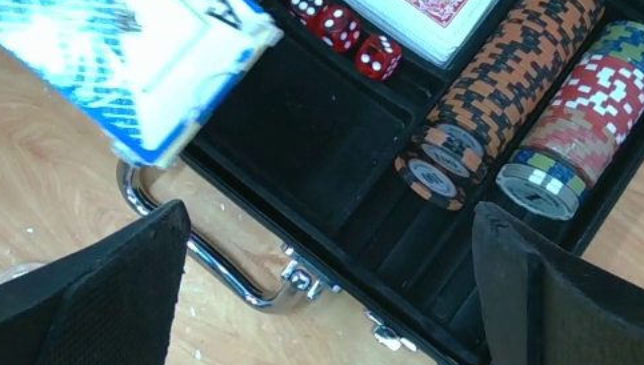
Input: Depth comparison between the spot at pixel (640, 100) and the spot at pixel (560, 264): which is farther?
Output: spot at pixel (640, 100)
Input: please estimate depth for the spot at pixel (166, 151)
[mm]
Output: 194
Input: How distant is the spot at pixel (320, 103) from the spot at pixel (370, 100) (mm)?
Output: 26
